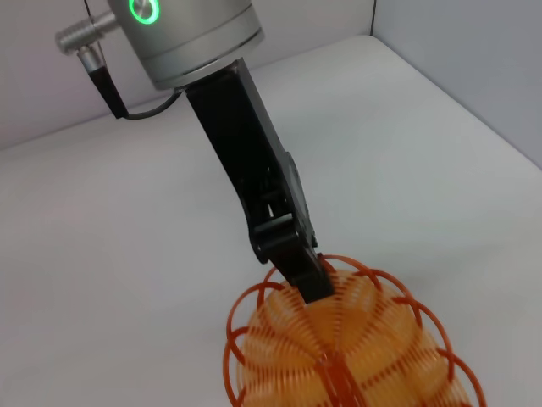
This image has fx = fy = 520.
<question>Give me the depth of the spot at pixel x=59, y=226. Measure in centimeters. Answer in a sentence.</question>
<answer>The z-distance from the camera to the spot at pixel x=59, y=226 is 58.8 cm.</answer>
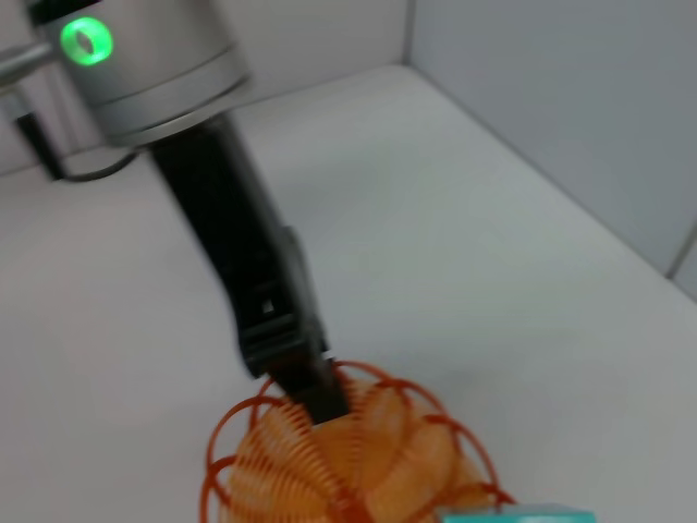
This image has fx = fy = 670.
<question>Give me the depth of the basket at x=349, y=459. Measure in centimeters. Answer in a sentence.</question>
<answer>The z-distance from the camera to the basket at x=349, y=459 is 31.5 cm.</answer>
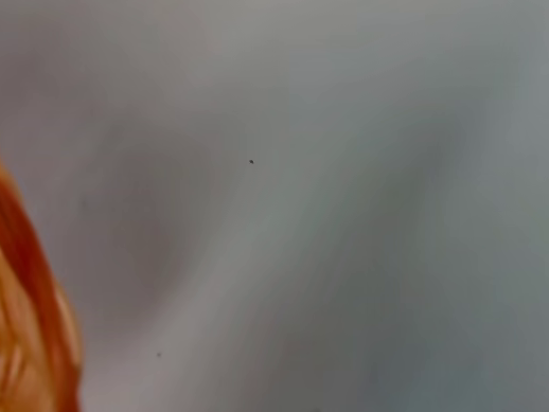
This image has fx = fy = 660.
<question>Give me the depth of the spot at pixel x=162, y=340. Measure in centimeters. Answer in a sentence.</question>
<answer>The z-distance from the camera to the spot at pixel x=162, y=340 is 25.7 cm.</answer>
